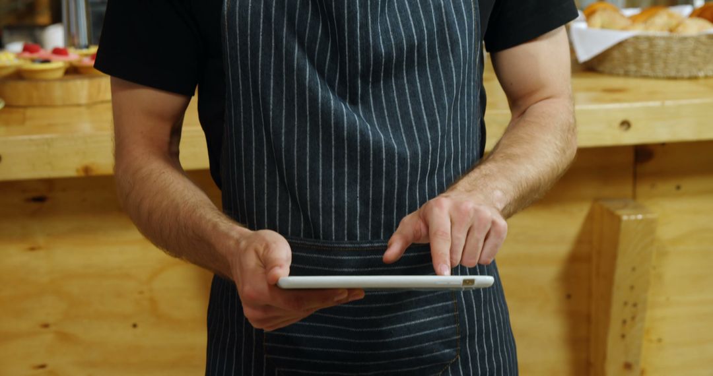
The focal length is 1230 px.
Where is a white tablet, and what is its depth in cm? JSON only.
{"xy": [391, 282], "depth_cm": 125.8}
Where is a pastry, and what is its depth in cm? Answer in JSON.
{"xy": [43, 70], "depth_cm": 223.6}
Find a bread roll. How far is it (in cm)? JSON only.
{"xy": [608, 20], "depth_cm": 243.9}
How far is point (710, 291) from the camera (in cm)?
232.8
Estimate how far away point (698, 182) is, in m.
2.275
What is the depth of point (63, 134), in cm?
198.0
